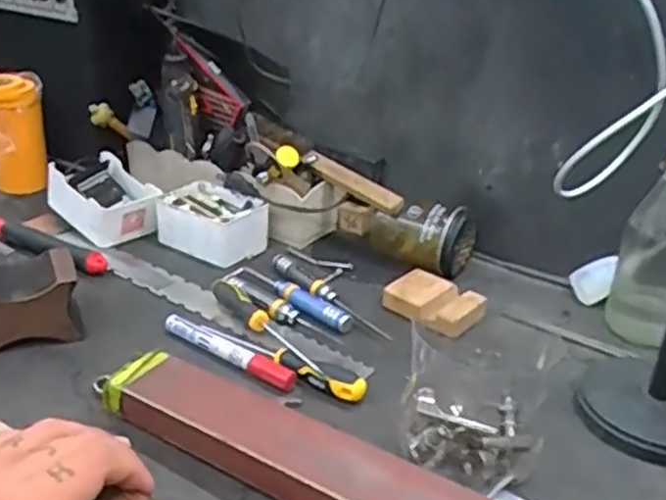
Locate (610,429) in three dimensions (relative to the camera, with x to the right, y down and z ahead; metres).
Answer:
(0.198, 0.129, 0.542)

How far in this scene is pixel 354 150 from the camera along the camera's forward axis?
80.9cm

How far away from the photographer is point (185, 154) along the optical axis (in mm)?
830

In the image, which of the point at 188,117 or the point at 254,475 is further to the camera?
the point at 188,117

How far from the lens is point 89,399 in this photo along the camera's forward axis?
54.1 centimetres

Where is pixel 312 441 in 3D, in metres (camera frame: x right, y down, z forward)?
(-0.013, 0.124, 0.480)

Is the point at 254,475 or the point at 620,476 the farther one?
the point at 620,476

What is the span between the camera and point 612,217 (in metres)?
0.684

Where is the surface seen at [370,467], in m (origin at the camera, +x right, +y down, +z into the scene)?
(0.023, 0.133, 0.455)

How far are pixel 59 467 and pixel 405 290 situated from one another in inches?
14.81

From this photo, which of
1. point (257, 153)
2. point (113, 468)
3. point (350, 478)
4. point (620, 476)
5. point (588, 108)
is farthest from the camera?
point (257, 153)

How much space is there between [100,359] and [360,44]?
400 millimetres

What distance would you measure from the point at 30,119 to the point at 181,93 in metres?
0.204

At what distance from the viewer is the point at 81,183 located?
2.524 ft

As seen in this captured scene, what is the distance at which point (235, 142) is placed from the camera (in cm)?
76.6

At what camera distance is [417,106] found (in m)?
0.756

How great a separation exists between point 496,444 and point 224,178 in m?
0.418

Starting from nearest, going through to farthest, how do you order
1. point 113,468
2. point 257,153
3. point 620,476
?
point 113,468, point 620,476, point 257,153

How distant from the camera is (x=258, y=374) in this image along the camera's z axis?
568 millimetres

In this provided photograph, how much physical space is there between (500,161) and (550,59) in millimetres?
106

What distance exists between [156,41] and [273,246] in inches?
11.20

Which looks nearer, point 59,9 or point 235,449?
point 235,449

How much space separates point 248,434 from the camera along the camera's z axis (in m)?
0.479
